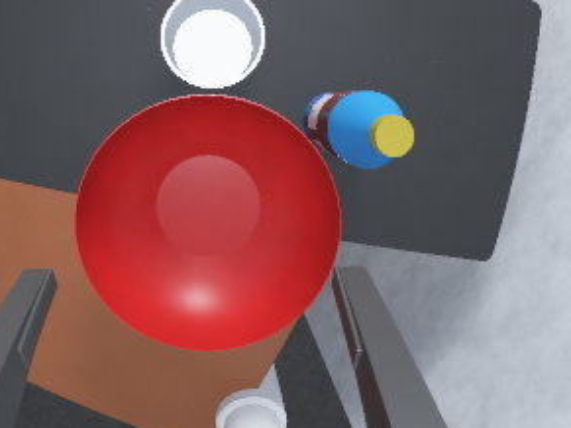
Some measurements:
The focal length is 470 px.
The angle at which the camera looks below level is 73 deg.
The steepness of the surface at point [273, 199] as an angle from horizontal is 33 deg.
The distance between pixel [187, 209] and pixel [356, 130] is 8.7 inches.
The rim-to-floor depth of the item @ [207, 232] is 3.8 inches.
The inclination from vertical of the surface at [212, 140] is 55 deg.
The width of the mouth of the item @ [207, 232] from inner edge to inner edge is 9.3 inches.
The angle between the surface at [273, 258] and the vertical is 49 deg.
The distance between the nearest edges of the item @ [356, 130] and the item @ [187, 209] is 0.4 inches.
